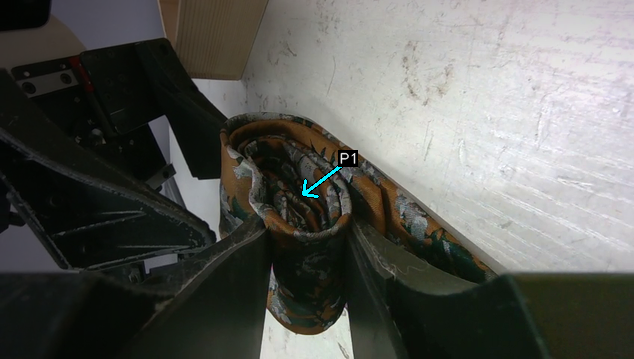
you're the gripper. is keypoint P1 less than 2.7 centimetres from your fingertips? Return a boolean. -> True
